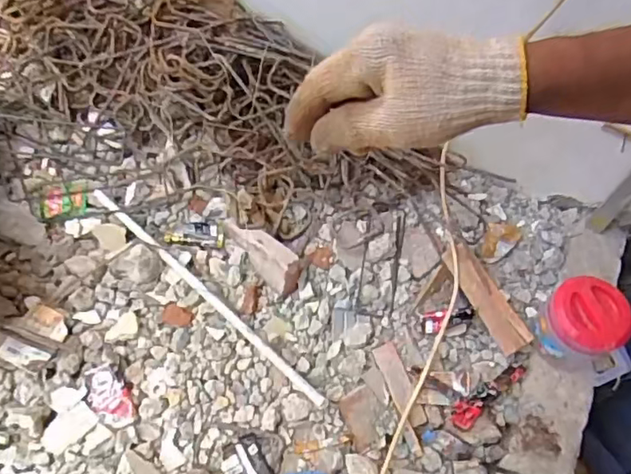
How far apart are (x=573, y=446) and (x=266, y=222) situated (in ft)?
2.378

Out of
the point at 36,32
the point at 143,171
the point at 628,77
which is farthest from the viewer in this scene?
the point at 36,32

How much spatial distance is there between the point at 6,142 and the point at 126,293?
46.0cm

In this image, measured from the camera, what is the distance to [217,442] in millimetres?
993

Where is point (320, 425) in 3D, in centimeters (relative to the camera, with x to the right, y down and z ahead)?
(0.9, 33.8, 102.0)

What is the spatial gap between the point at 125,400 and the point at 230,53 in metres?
0.684

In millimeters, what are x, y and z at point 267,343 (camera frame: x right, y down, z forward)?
(-90, 201, 1082)

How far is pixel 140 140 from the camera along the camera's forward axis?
129.5 cm

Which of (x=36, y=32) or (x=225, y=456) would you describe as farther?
(x=36, y=32)

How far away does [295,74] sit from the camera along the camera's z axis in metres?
1.197

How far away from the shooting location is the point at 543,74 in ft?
1.110

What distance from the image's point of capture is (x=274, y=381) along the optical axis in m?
1.050

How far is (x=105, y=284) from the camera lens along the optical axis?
3.710 ft

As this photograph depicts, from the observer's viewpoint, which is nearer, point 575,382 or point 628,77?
point 628,77

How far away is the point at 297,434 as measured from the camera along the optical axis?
3.311 feet

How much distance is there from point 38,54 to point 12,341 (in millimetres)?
675

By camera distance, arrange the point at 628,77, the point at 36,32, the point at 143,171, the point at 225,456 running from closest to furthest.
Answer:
1. the point at 628,77
2. the point at 225,456
3. the point at 143,171
4. the point at 36,32

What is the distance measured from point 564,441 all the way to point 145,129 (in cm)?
105.6

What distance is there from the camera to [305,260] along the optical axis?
1.173 meters

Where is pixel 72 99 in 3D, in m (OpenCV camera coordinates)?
(-0.538, -0.305, 1.310)

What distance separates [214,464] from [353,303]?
390mm

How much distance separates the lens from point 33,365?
1026 millimetres

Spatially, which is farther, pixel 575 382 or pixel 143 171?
pixel 143 171
